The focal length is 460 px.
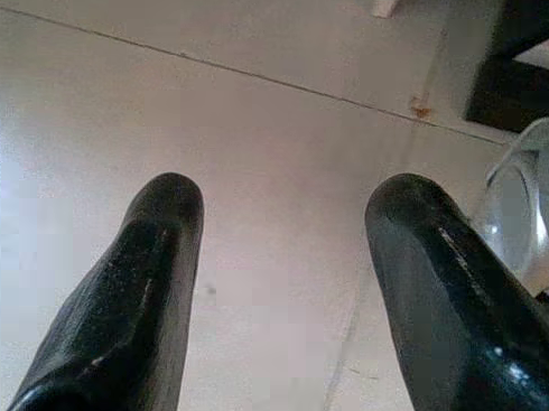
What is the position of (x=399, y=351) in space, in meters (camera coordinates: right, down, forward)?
(0.024, 0.028, 0.090)

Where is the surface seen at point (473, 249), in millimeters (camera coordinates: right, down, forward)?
(30, 6, 70)

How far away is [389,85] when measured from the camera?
54.7 centimetres

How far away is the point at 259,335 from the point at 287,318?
1.61 inches

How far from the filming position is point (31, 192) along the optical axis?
22.85 inches

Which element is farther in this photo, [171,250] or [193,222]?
[193,222]

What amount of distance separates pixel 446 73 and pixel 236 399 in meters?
0.474

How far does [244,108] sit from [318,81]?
0.312 feet

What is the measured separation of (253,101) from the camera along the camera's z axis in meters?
0.551

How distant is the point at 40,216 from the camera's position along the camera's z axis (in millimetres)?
582

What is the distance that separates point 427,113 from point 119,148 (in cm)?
38.0

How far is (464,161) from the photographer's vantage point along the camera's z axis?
1.805 feet

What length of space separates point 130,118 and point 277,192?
20.5 centimetres

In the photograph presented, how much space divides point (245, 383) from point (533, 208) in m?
0.422

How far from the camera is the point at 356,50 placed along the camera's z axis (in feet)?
1.780

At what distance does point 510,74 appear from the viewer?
1.653 ft

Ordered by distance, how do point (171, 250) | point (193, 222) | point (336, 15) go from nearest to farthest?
point (171, 250), point (193, 222), point (336, 15)

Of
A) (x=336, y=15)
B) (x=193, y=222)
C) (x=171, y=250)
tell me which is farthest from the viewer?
(x=336, y=15)

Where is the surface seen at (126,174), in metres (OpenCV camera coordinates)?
(-0.187, -0.040, 0.566)

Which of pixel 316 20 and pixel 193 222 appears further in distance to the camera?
pixel 316 20

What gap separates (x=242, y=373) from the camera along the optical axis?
1.903 feet

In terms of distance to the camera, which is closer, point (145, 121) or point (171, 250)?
point (171, 250)

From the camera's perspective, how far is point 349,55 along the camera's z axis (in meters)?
0.543
